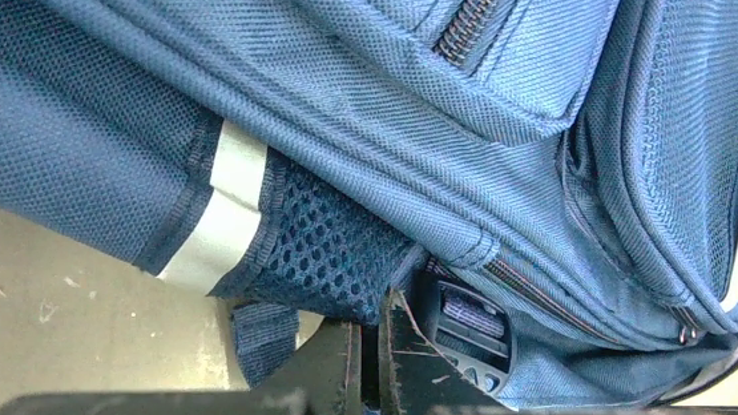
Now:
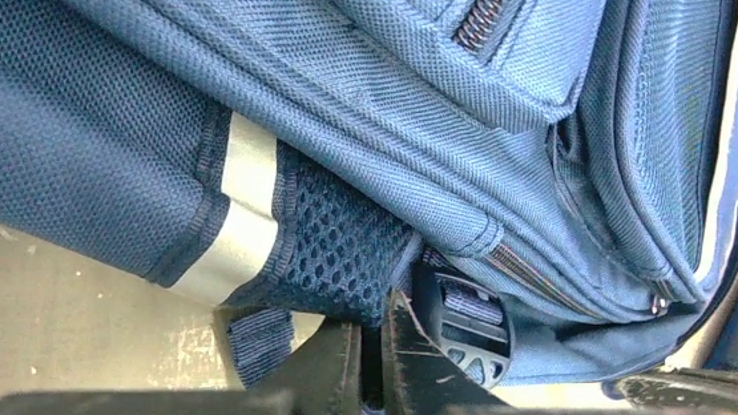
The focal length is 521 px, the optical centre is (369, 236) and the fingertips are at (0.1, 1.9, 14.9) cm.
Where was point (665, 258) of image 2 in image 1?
[684, 284]
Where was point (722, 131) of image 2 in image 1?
out of view
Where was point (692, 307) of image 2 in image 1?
[724, 340]
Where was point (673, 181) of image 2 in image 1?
[692, 202]
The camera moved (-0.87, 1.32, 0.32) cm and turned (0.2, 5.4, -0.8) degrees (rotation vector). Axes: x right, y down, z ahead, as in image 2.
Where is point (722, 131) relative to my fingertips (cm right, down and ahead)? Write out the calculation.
In image 1: out of view, so can't triangulate
Estimated depth ≈ 19.9 cm
Right of the camera ≈ 13.7 cm
Down from the camera ≈ -4.1 cm
Offset = (right, down, depth) − fingertips = (13.7, -4.1, 19.9) − (0.1, 1.9, 14.9) = (13.6, -6.0, 5.0) cm
Between the fingers? no
